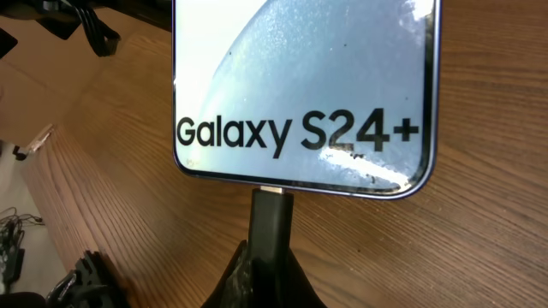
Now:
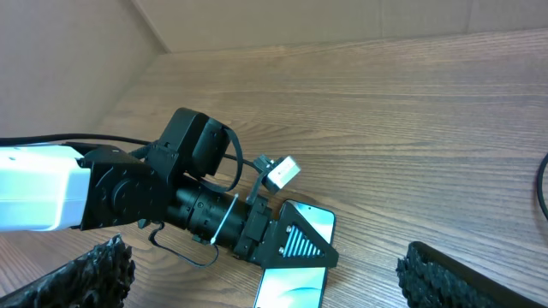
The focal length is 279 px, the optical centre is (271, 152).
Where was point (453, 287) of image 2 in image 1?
on the gripper
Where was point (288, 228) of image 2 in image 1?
moved
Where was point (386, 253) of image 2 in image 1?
[508, 227]
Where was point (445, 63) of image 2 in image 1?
out of view
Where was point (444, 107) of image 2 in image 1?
out of view
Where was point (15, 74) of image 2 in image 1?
out of view
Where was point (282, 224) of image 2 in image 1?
moved
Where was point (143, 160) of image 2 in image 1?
moved
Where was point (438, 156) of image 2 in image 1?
out of view
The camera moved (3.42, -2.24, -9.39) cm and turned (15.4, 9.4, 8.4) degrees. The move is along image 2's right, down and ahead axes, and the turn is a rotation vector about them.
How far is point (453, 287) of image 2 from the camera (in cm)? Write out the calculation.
Same point in image 1: it moves with the camera, so can't triangulate
Depth by eye ≈ 7.1 cm
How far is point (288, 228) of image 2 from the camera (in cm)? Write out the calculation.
Same point in image 1: it moved, so can't triangulate
Depth by eye ≈ 27.7 cm
